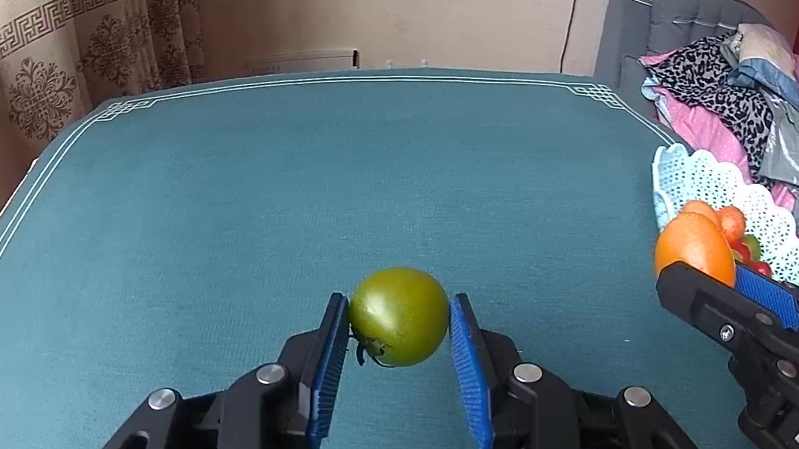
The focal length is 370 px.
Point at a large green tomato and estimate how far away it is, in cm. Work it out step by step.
Pixel: (398, 308)
Endpoints: (399, 267), (399, 366)
Size in pixels = 366 − 267 = 99 px
Actual size ≈ 3.3 cm
Depth = focal length × actual size ÷ size in pixels = 370 × 3.3 ÷ 99 = 12.3 cm
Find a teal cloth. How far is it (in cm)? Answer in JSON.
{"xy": [185, 229], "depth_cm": 22.8}
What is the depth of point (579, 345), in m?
0.184
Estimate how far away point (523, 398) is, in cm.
7.3
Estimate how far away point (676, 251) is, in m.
0.112
